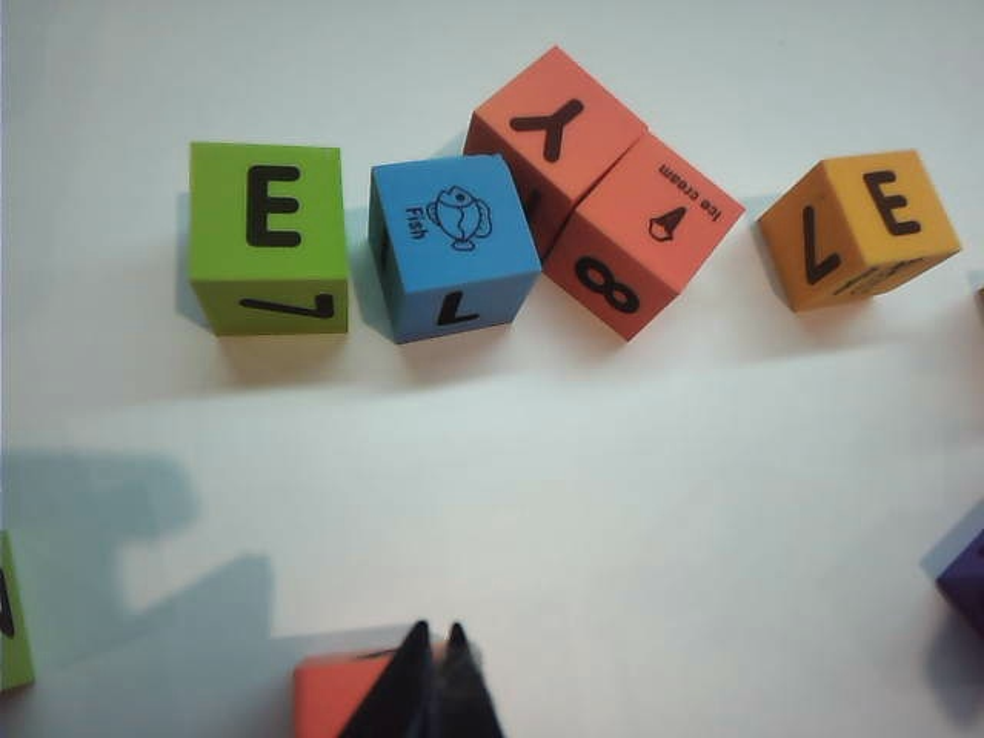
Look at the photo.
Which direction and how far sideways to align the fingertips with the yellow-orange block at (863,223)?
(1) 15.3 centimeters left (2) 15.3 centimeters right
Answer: 2
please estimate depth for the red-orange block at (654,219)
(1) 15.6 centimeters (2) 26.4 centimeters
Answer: 2
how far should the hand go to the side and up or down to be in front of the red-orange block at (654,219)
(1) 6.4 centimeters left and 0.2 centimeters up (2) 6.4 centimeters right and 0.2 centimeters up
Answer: 2
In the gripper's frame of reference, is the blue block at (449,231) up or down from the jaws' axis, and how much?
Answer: 0.4 centimeters up
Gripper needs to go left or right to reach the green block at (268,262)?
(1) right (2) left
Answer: 2
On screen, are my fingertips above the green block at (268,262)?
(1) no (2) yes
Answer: 1
